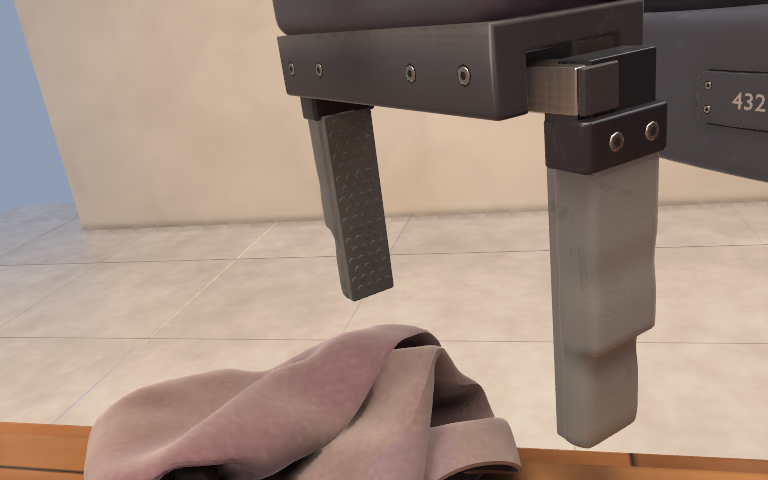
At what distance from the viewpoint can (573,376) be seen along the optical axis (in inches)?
6.13

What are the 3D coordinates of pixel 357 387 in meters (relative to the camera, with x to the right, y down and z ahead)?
(-0.007, 0.040, 0.176)

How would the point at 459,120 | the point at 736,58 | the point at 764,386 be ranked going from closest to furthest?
the point at 736,58 → the point at 764,386 → the point at 459,120

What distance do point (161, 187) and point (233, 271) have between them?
2.623ft

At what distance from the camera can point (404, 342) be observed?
20.1 centimetres

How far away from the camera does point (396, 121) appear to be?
2.534 metres

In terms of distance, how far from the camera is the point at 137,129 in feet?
9.227

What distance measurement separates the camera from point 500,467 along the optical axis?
0.583ft

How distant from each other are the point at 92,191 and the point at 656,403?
2590mm

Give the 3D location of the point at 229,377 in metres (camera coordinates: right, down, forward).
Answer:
(-0.047, 0.042, 0.195)

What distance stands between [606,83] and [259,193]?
273.1cm

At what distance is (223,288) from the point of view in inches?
86.49

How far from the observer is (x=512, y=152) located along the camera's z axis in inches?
97.40

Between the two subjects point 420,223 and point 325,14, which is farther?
point 420,223

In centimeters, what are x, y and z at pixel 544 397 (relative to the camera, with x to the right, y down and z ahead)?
(34.9, 34.2, 140.1)

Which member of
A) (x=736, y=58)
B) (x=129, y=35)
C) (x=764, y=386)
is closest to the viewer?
(x=736, y=58)

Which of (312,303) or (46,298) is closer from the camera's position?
(312,303)

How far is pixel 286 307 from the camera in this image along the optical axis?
1992 millimetres

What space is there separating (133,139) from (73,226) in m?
0.659

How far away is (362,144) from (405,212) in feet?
7.953

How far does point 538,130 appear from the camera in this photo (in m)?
2.421

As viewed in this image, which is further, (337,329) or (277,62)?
(277,62)

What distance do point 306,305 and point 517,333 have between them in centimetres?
66.7
